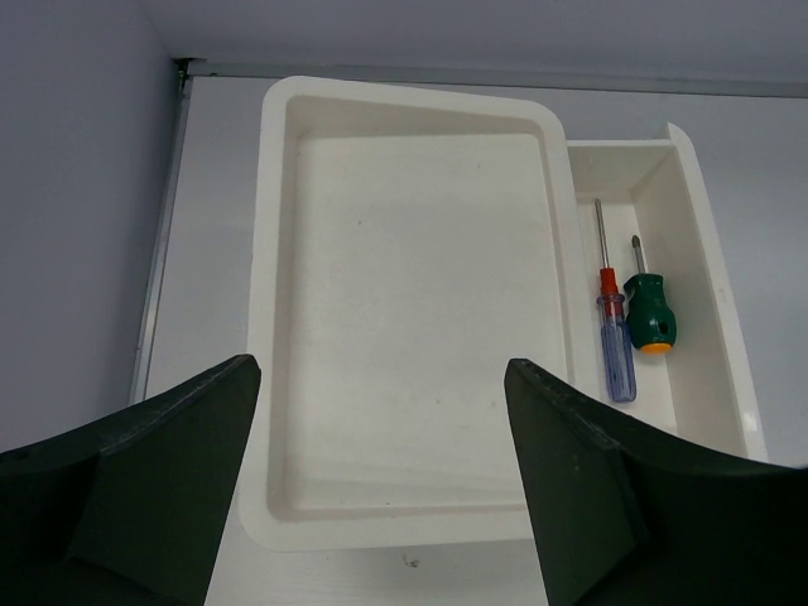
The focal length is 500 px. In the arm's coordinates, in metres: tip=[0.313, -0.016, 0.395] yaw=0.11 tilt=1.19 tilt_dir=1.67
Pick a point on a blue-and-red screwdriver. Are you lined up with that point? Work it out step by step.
Blue-and-red screwdriver: pixel (615, 345)
Where the gripper would land if it went straight down: (379, 415)
Error right in the picture ~ 0.172 m
Error up in the picture ~ 0.058 m
Picture right, in the arm's axes = (cos(yaw), sin(yaw)) = (cos(0.11), sin(0.11)) = (0.994, 0.110)
Picture up, in the arm's axes = (-sin(yaw), cos(yaw)) = (-0.110, 0.994)
Move = error right * picture right + error up * picture up = 0.172 * (0.994, 0.110) + 0.058 * (-0.110, 0.994) = (0.165, 0.077) m
New position = tip + move = (0.313, -0.016) + (0.165, 0.077) = (0.478, 0.061) m
Length of the move = sqrt(0.165**2 + 0.077**2) = 0.182 m
Lined up (within 0.02 m)? 0.182 >= 0.02, so no
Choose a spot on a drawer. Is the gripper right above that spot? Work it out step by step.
Drawer: pixel (707, 304)
Where the gripper would land if it went straight down: (379, 415)
Error right in the picture ~ 0.218 m
Error up in the picture ~ 0.077 m
Picture right, in the arm's axes = (cos(yaw), sin(yaw)) = (cos(0.11), sin(0.11)) = (0.994, 0.110)
Picture up, in the arm's axes = (-sin(yaw), cos(yaw)) = (-0.110, 0.994)
Move = error right * picture right + error up * picture up = 0.218 * (0.994, 0.110) + 0.077 * (-0.110, 0.994) = (0.208, 0.101) m
New position = tip + move = (0.313, -0.016) + (0.208, 0.101) = (0.521, 0.085) m
Length of the move = sqrt(0.208**2 + 0.101**2) = 0.231 m
Lined up (within 0.02 m)? 0.231 >= 0.02, so no
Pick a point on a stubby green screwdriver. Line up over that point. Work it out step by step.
Stubby green screwdriver: pixel (653, 314)
Where the gripper would land if it went straight down: (379, 415)
Error right in the picture ~ 0.196 m
Error up in the picture ~ 0.078 m
Picture right, in the arm's axes = (cos(yaw), sin(yaw)) = (cos(0.11), sin(0.11)) = (0.994, 0.110)
Picture up, in the arm's axes = (-sin(yaw), cos(yaw)) = (-0.110, 0.994)
Move = error right * picture right + error up * picture up = 0.196 * (0.994, 0.110) + 0.078 * (-0.110, 0.994) = (0.186, 0.099) m
New position = tip + move = (0.313, -0.016) + (0.186, 0.099) = (0.499, 0.083) m
Length of the move = sqrt(0.186**2 + 0.099**2) = 0.211 m
Lined up before the move (within 0.02 m)? 0.211 >= 0.02, so no
